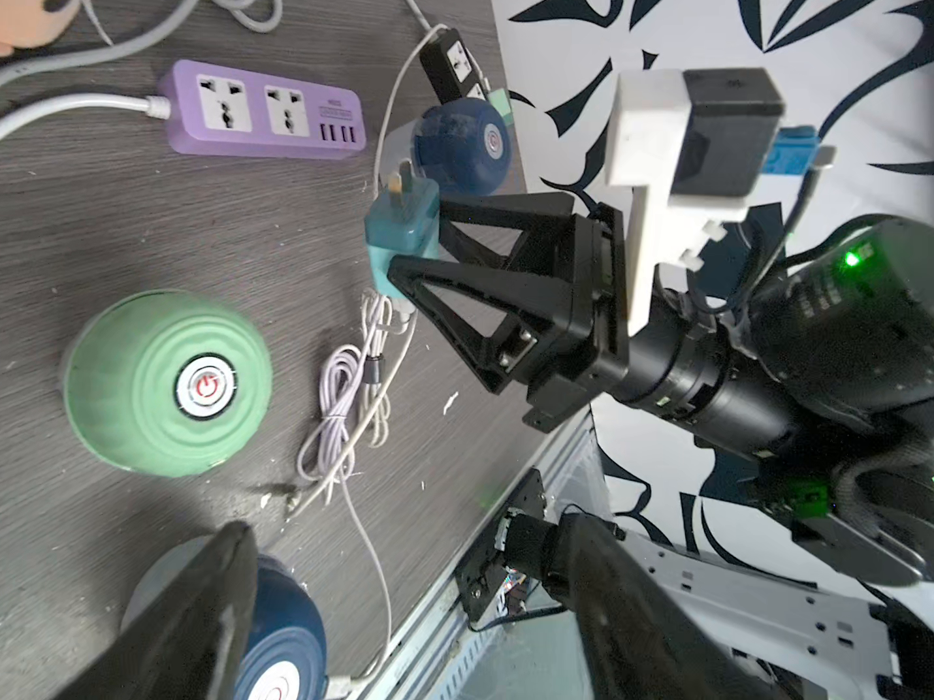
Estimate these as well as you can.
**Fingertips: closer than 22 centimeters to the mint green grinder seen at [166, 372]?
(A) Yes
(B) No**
A

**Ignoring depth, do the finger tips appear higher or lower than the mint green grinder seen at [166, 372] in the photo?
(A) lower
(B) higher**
A

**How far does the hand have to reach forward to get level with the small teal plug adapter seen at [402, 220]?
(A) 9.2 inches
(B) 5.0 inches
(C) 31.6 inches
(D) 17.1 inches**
B

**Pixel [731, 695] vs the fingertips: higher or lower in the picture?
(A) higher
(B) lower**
B

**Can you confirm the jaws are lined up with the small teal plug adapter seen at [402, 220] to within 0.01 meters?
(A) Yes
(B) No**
B

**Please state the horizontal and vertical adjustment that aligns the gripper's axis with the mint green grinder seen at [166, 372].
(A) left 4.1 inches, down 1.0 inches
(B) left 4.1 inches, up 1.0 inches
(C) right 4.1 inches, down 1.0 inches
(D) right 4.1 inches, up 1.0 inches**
A

